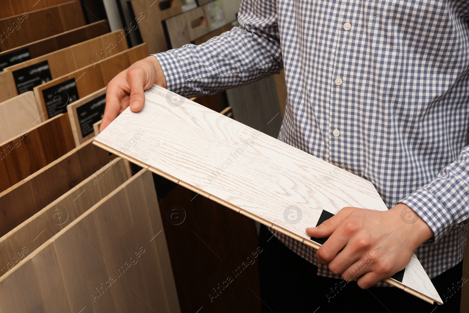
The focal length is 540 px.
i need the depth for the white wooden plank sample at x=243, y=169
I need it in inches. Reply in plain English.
The camera sees the white wooden plank sample at x=243, y=169 at a depth of 32 inches.
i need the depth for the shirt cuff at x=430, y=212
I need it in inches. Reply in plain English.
The camera sees the shirt cuff at x=430, y=212 at a depth of 30 inches.
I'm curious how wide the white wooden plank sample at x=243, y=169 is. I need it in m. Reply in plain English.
The real-world width of the white wooden plank sample at x=243, y=169 is close to 0.12 meters.
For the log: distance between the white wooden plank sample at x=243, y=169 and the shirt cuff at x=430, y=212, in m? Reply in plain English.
Taking depth into account, the white wooden plank sample at x=243, y=169 and the shirt cuff at x=430, y=212 are 0.27 meters apart.
